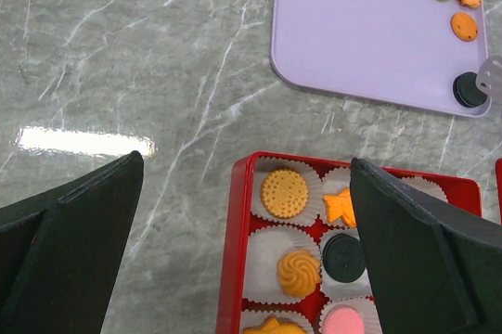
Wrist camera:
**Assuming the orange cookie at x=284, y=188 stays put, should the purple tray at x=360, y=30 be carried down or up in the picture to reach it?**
Down.

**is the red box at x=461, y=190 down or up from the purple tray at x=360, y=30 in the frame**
Down.

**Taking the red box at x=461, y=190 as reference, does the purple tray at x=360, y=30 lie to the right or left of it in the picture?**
Left.

